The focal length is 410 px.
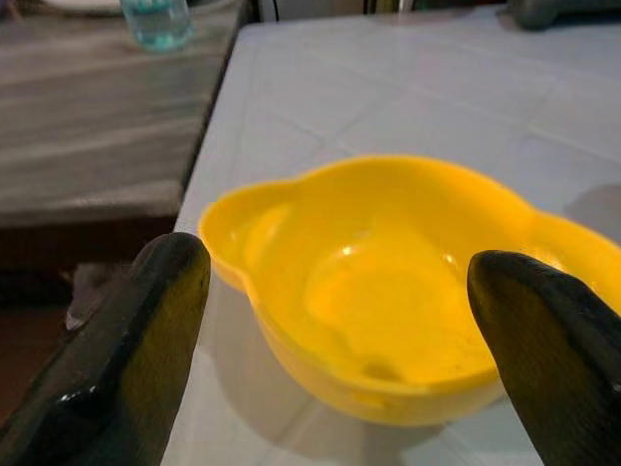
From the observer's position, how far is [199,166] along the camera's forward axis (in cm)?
29.0

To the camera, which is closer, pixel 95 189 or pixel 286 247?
pixel 286 247

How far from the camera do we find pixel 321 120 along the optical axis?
0.320m

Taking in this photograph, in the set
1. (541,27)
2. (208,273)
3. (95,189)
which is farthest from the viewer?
(541,27)

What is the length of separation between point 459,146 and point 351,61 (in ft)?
0.584

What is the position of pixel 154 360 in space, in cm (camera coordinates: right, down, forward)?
(-2.6, 2.1, 6.8)

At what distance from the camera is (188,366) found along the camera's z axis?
8.9 centimetres

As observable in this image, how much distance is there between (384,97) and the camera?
0.342 m

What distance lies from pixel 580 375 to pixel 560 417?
0.010m

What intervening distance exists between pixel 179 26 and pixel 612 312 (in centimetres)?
49.1

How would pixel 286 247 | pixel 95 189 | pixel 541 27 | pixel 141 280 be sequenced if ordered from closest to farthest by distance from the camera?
pixel 141 280 < pixel 286 247 < pixel 95 189 < pixel 541 27

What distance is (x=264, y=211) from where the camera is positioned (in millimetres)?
174

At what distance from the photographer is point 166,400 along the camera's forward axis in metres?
0.075

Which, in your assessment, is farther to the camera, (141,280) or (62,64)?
(62,64)

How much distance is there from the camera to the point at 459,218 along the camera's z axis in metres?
0.173

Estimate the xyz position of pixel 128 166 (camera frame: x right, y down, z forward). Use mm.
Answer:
(-131, -48, 295)

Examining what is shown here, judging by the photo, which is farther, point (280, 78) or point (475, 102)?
point (280, 78)

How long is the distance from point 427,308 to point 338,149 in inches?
5.73

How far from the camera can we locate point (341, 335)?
0.580ft

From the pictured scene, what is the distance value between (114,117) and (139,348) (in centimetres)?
34.3

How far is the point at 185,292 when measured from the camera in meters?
0.083

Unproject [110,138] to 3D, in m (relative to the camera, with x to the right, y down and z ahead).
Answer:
(-0.160, -0.075, 0.325)

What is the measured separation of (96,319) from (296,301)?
0.119 meters
